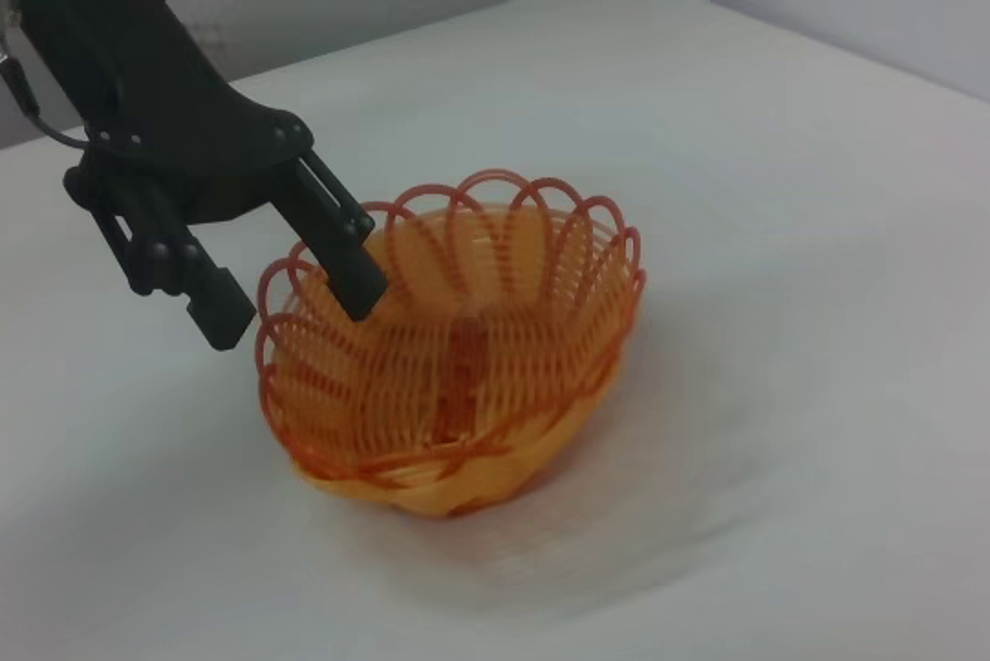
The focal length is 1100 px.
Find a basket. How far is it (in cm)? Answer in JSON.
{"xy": [430, 407], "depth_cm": 39.4}
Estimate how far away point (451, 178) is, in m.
0.587
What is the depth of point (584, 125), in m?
0.615
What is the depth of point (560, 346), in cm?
40.3
